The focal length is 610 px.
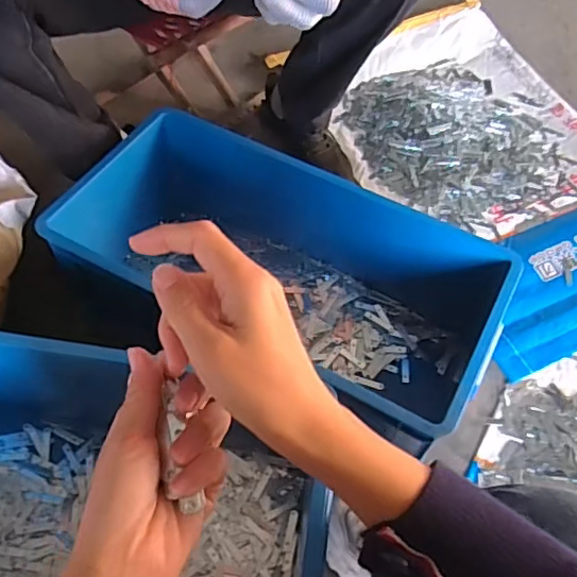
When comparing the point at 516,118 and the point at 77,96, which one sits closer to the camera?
the point at 77,96

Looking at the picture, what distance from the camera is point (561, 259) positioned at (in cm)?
105.6

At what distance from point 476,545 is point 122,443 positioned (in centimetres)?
17.3

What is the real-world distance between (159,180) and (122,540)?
0.791 m

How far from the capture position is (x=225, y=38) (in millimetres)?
1360

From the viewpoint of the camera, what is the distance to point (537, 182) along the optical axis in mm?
1188

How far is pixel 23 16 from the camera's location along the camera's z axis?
73.9 centimetres

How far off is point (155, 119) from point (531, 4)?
1101 mm

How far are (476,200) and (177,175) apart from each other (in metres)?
0.555

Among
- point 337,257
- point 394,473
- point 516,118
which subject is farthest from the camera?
point 516,118

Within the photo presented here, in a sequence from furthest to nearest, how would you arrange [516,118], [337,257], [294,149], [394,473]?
[516,118]
[294,149]
[337,257]
[394,473]

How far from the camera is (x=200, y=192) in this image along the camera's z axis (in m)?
1.042

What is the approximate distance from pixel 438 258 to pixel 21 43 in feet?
2.065

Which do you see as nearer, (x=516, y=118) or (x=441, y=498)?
(x=441, y=498)

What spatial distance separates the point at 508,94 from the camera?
1.340 metres

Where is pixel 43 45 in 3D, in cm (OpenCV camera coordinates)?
(-32.4, -32.1, 80.1)

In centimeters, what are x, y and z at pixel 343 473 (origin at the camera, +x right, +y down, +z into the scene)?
(2.6, 8.6, 28.2)

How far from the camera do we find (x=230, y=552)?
76.4 cm

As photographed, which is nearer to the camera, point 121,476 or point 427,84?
point 121,476

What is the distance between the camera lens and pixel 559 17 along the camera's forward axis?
58.77 inches

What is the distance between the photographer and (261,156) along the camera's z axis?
98.4 centimetres

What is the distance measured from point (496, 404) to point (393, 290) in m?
0.232

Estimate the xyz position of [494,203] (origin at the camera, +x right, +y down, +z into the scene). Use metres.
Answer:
(0.388, -0.160, 1.144)
